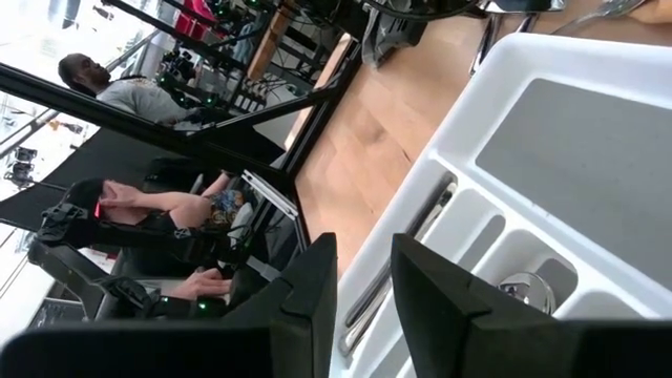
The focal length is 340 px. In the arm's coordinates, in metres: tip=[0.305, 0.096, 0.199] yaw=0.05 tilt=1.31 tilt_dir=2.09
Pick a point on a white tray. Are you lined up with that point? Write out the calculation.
White tray: pixel (551, 141)
Going straight down, the gripper lands at: (660, 339)
Error right in the image ~ 0.006 m, ignoring height (the point only appears left of the landing spot because of the viewpoint)
Error up in the image ~ 0.153 m
Image right, in the arm's axes = (cos(yaw), sin(yaw)) = (cos(0.05), sin(0.05)) = (0.999, 0.050)
Image up, in the arm's axes = (-sin(yaw), cos(yaw)) = (-0.050, 0.999)
Move = error right * image right + error up * image up = 0.006 * (0.999, 0.050) + 0.153 * (-0.050, 0.999) = (-0.002, 0.153) m
Target = tip + move = (0.305, 0.096) + (-0.002, 0.153) = (0.303, 0.249) m
Length of the move = sqrt((-0.002)**2 + 0.153**2) = 0.153 m
Lined up (within 0.02 m)? 0.153 >= 0.02, so no
